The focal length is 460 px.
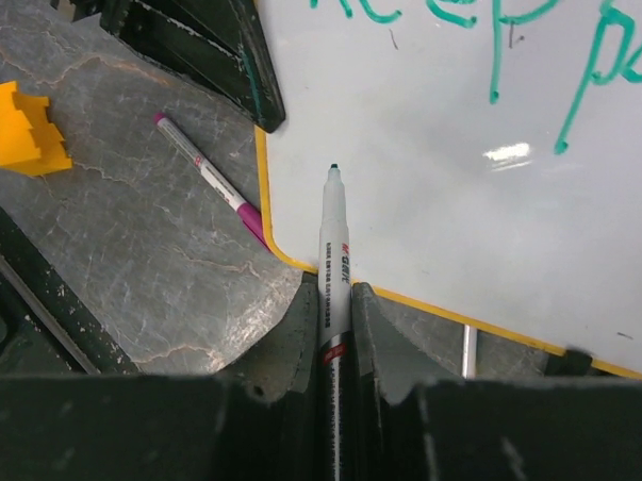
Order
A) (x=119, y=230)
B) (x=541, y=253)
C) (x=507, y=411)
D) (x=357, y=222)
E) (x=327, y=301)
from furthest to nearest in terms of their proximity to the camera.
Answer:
(x=119, y=230) > (x=357, y=222) > (x=541, y=253) > (x=327, y=301) > (x=507, y=411)

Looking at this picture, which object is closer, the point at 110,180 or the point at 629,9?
the point at 629,9

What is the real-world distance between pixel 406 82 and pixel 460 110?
0.081ft

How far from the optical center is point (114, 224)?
13.87 inches

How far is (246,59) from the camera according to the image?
0.202m

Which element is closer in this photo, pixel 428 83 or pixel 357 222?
pixel 428 83

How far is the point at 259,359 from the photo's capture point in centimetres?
8.6

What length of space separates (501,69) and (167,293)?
10.43 inches

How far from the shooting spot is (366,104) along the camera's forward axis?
7.76 inches

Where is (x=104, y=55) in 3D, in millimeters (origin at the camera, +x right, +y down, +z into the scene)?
(-171, -147, 372)

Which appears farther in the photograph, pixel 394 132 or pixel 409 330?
pixel 409 330

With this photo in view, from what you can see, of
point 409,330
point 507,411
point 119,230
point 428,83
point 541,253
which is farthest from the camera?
point 119,230

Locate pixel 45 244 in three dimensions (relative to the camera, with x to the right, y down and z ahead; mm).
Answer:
(-214, 3, 366)

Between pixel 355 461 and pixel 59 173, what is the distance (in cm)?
36.2

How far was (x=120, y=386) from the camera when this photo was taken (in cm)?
3.5

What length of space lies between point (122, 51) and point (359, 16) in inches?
10.38

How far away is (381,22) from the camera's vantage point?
0.571 ft

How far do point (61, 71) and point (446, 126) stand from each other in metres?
0.338

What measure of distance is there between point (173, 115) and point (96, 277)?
0.134 m

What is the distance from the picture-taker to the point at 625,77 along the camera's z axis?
0.499 feet

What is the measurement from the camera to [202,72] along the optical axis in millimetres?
212

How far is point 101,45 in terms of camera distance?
1.225 ft

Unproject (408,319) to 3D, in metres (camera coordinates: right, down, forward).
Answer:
(0.056, 0.050, 0.290)
